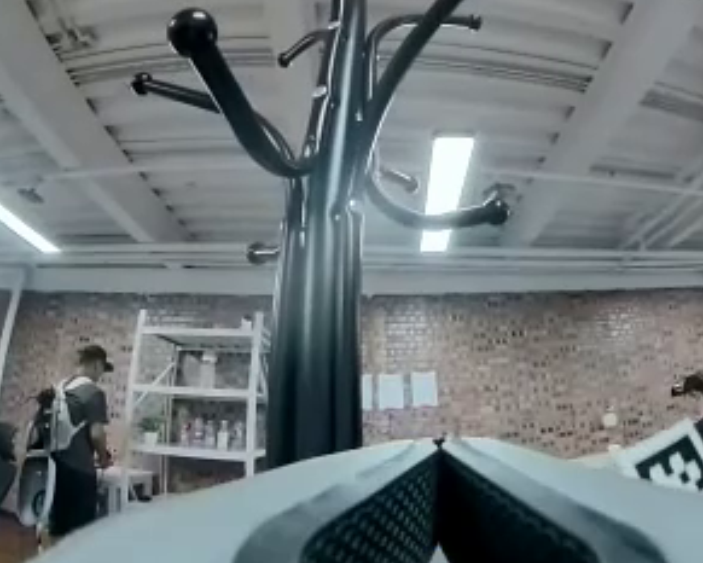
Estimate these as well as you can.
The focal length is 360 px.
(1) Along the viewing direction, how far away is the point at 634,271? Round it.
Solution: About 3.2 m
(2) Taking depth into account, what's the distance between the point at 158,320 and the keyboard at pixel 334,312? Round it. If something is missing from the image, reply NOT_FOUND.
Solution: NOT_FOUND
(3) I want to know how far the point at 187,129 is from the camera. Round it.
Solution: About 2.4 m
